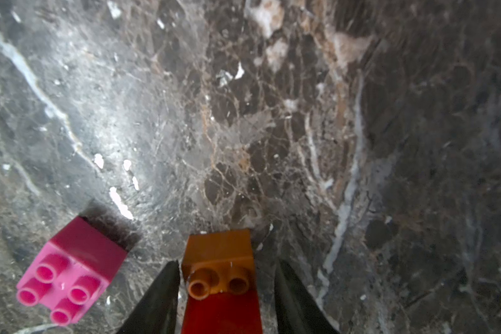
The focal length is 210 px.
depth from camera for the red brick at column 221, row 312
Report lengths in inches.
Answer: Its depth is about 3 in.
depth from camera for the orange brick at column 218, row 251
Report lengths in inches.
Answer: Its depth is about 4 in.
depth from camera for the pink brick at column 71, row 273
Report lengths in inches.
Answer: Its depth is about 4 in.
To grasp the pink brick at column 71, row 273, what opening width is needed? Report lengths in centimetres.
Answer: Around 3 cm across.
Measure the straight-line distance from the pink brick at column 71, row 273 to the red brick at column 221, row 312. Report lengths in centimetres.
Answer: I'd say 7 cm.
